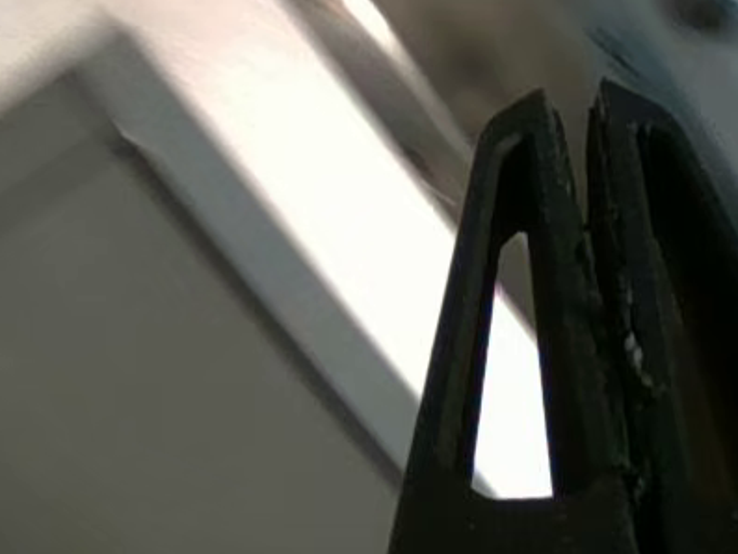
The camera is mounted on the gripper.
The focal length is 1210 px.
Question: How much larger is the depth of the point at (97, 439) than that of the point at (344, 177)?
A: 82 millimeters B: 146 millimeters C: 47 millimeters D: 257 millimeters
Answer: B

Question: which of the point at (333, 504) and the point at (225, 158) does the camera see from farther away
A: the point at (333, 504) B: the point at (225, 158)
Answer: A

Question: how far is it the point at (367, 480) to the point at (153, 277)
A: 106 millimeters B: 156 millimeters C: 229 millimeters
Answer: B

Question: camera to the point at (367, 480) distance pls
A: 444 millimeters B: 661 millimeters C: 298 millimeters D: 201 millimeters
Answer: B

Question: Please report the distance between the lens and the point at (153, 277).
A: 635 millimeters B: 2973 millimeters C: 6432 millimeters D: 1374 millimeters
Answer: A

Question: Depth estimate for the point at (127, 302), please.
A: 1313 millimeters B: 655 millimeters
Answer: B

